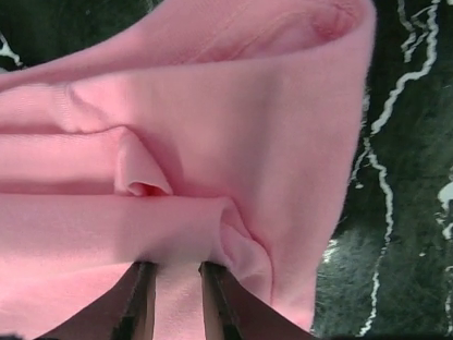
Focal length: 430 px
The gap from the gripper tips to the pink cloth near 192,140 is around 1.7 inches.
